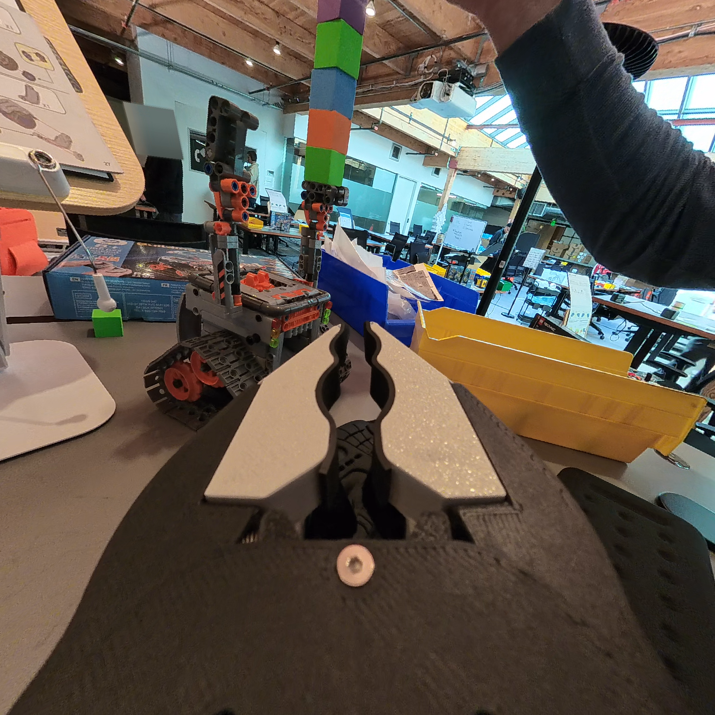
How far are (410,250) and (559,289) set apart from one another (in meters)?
2.972

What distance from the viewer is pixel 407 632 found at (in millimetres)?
42

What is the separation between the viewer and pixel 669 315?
200.4 centimetres

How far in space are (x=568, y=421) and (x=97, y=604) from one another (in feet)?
1.270

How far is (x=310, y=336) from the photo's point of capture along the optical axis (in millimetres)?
296

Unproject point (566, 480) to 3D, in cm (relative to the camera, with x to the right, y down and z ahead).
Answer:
(19.0, 11.2, 27.2)

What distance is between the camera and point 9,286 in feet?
1.326

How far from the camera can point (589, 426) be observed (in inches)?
12.69

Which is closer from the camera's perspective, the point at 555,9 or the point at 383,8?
the point at 555,9

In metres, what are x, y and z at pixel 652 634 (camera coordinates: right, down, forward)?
(0.159, 0.149, 0.162)

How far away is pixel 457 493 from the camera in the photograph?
0.209 ft

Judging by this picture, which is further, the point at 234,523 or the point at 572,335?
the point at 572,335

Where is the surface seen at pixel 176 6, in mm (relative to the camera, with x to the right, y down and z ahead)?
(-2507, -4867, 4160)

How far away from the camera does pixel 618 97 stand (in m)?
0.258

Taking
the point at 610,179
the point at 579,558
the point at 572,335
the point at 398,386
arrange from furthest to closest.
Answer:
the point at 572,335 → the point at 610,179 → the point at 398,386 → the point at 579,558

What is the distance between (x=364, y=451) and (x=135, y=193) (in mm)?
277

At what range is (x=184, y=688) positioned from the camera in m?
0.038

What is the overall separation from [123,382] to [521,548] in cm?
34.0

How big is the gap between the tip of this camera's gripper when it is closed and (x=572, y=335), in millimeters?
1663

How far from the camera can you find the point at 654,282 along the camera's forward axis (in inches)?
14.96

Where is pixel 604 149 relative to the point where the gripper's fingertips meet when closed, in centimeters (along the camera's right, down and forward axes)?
(23.1, -17.9, 13.0)

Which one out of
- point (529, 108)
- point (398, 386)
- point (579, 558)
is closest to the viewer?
point (579, 558)

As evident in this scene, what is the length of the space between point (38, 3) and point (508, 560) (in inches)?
17.87

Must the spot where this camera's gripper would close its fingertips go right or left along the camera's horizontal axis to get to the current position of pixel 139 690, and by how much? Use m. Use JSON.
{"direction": "left", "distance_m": 0.027}

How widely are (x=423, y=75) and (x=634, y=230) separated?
571.5 cm

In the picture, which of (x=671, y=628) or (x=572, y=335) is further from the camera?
(x=572, y=335)

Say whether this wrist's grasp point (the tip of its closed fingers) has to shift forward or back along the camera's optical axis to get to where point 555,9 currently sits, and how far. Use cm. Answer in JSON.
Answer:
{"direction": "forward", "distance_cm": 6.9}
